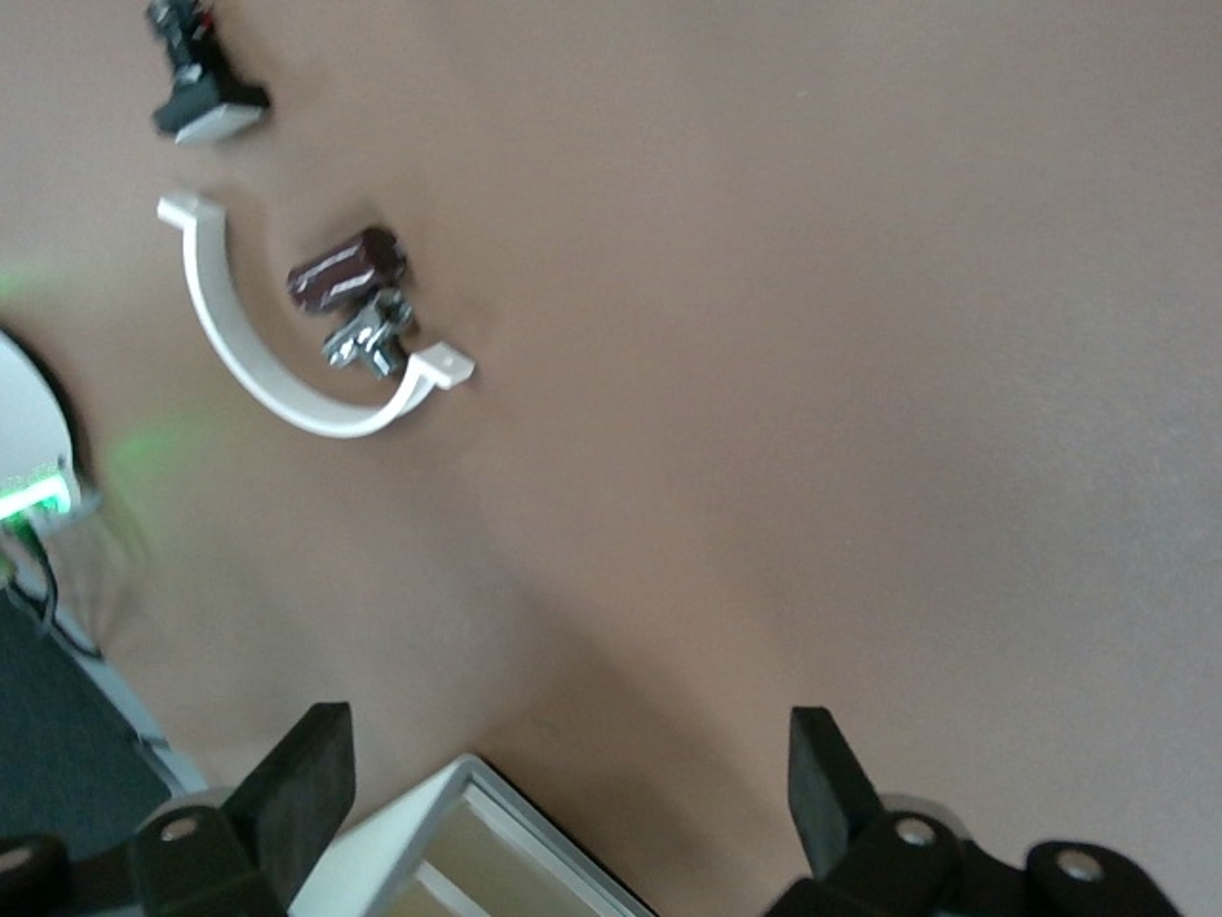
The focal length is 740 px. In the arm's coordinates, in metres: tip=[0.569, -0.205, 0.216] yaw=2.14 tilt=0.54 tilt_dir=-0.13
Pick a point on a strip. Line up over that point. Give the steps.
Strip: at (268, 371)
Where the gripper would land: (761, 391)
Offset right in the image ≈ -0.297 m
Offset up in the image ≈ -0.025 m (measured in the arm's xy plane; from this camera angle, the point appears above the landing spot)
Image right, in the arm's axes = (cos(yaw), sin(yaw)) = (cos(2.14), sin(2.14)) = (-0.539, 0.842)
Image up, in the arm's axes = (-sin(yaw), cos(yaw)) = (-0.842, -0.539)
Move = offset right * image right + offset up * image up = -0.297 * (-0.539, 0.842) + (-0.025) * (-0.842, -0.539) = (0.181, -0.237) m
Target = tip + move = (0.569, -0.205) + (0.181, -0.237) = (0.750, -0.442) m
Distance to move = sqrt(0.181^2 + (-0.237)^2) = 0.298 m
Lined up before the move (within 0.02 m)? 0.298 >= 0.02, so no
